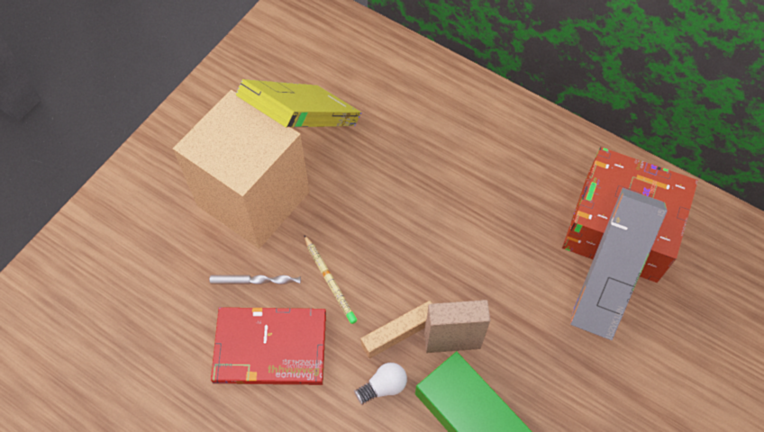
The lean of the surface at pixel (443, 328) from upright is 0°.
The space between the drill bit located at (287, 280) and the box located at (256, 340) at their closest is 1 in.
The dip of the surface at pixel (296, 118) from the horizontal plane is 90°.
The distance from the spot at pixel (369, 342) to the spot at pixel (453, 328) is 3 in.
